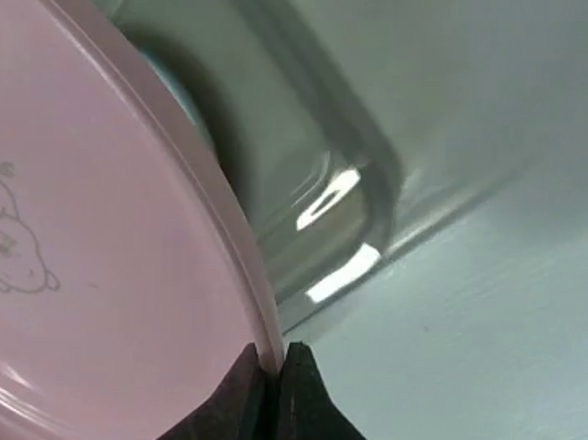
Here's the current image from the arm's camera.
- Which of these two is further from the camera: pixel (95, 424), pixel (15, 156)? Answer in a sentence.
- That's pixel (95, 424).
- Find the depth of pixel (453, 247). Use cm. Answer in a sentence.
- It's roughly 35.0 cm from the lens.
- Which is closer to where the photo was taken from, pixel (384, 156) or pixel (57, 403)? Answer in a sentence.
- I'd say pixel (57, 403).
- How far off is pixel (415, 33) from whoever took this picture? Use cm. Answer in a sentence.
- Its depth is about 33.1 cm.
